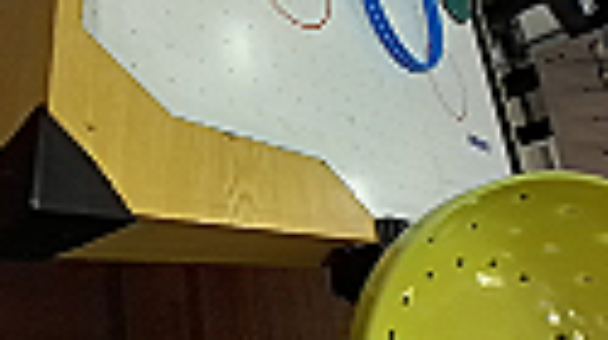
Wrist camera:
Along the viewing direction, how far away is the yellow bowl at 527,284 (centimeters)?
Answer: The yellow bowl at 527,284 has a depth from the camera of 19.5cm.
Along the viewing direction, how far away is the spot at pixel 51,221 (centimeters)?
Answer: The spot at pixel 51,221 has a depth from the camera of 16.9cm.
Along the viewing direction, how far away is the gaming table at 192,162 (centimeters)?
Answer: The gaming table at 192,162 has a depth from the camera of 21.9cm.
